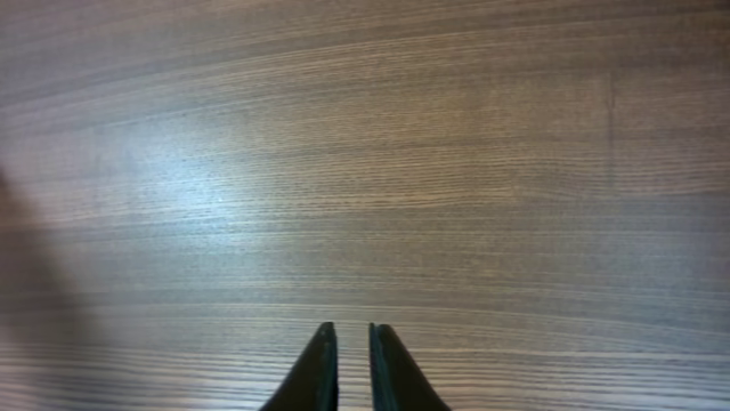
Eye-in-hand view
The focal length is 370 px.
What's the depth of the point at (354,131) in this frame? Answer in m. Roughly 0.331 m.
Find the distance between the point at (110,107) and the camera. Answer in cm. Roughly 38.0 cm.
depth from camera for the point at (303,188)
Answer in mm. Roughly 336 mm.
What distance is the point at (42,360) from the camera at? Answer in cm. Roughly 37.3 cm.
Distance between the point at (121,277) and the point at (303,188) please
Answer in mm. Roughly 206 mm.
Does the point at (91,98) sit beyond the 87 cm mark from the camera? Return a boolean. False
